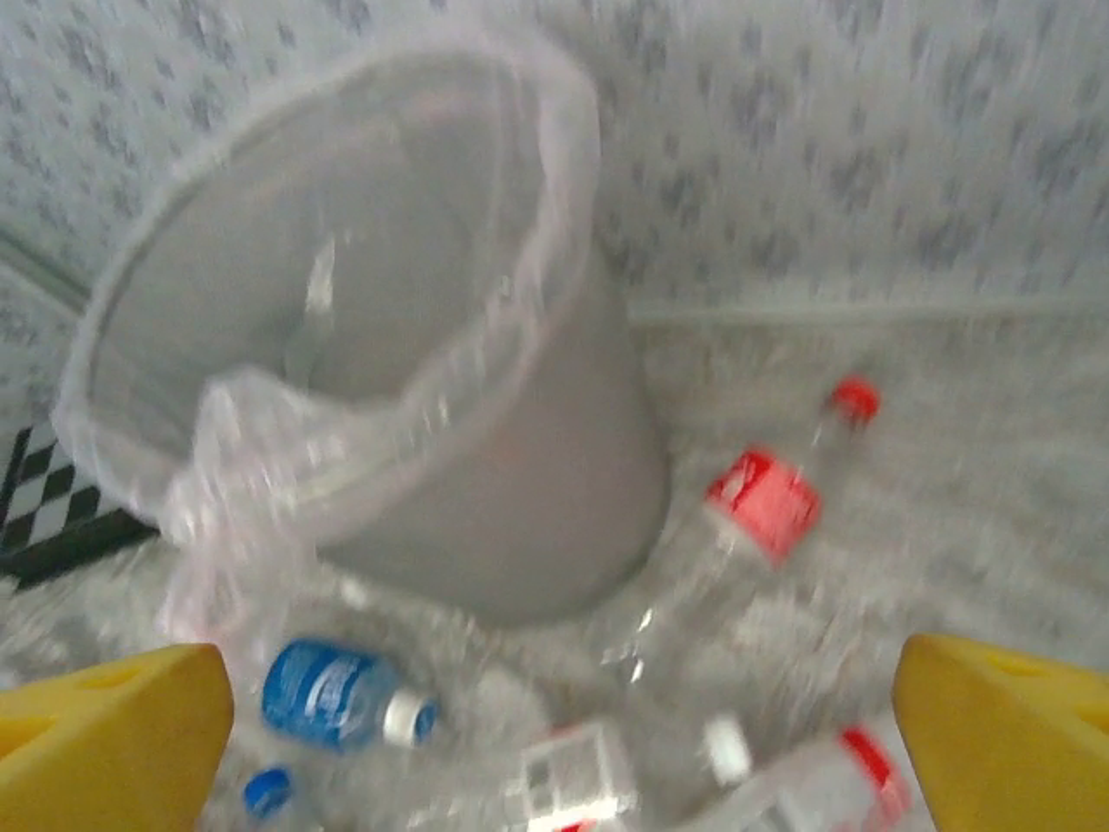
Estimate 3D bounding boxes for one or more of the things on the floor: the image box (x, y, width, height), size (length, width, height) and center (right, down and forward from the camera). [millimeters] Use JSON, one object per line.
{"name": "clear plastic bottle", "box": [586, 376, 294, 329], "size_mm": [247, 73, 63], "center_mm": [118, 68, 428]}
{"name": "gray trash can", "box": [55, 23, 612, 601], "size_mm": [259, 250, 299], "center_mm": [-62, -9, 403]}

